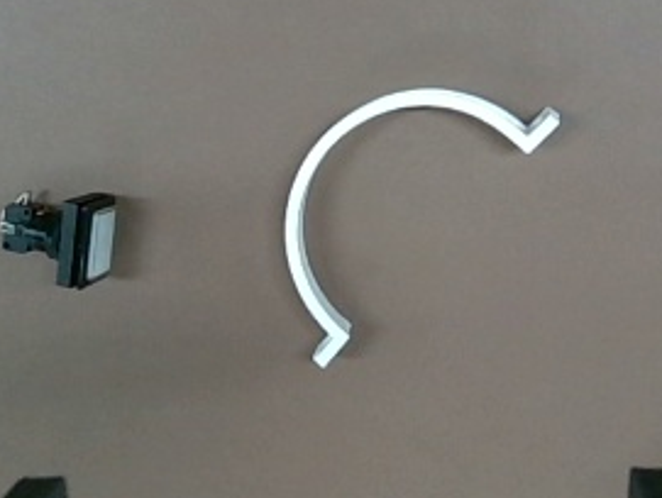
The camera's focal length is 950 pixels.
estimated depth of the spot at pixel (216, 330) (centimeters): 58.3
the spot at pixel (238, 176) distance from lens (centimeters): 55.9
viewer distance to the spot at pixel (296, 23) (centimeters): 53.3
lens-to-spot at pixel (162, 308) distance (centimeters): 58.3
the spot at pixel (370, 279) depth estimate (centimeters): 56.6
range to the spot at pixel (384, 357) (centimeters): 57.7
